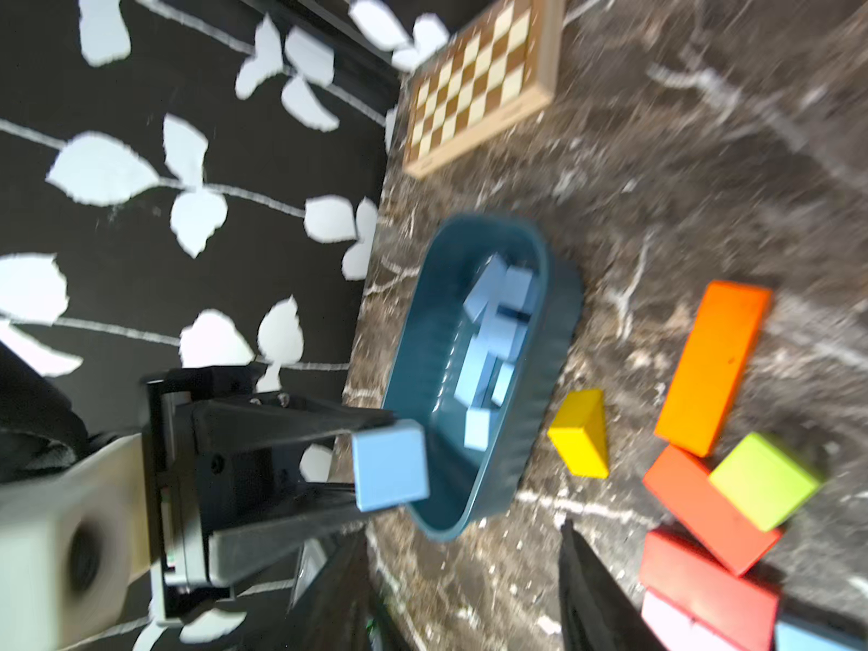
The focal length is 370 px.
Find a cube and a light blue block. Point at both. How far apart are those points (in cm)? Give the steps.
Cube: pixel (764, 480), depth ~ 16.9 cm
Light blue block: pixel (392, 480), depth ~ 15.9 cm
Difference across the image ~ 17.1 cm
Depth difference = 16.9 - 15.9 = 1.0 cm
Total distance = sqrt(difference across the image**2 + depth difference**2) = sqrt(17.1**2 + 1.0**2) = 17.1 cm
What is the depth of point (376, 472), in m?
0.158
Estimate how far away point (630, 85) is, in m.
0.287
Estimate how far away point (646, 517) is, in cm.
23.3
